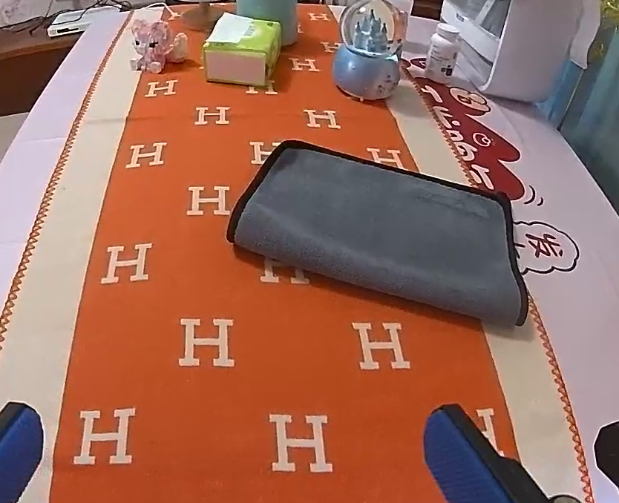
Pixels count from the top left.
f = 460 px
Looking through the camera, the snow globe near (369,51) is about 24.6 inches away.
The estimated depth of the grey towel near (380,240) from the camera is 17.9 inches.
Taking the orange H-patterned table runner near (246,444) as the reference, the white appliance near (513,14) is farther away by 11.5 inches.
